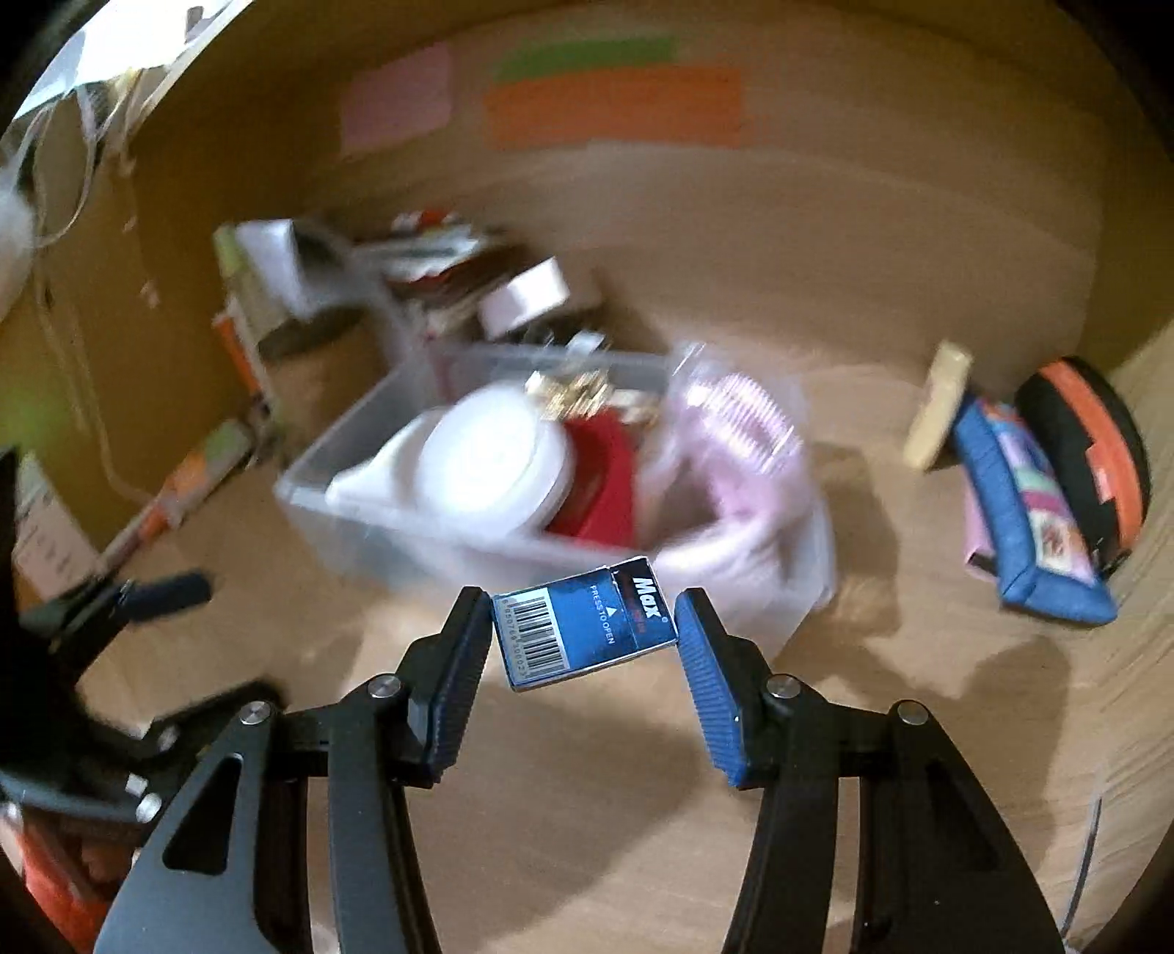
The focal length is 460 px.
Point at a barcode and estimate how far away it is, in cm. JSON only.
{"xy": [540, 654], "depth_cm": 10.7}
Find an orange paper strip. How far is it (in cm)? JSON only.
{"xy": [637, 104], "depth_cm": 23.9}
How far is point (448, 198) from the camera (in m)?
0.336
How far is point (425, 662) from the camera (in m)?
0.084
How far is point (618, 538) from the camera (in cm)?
17.9
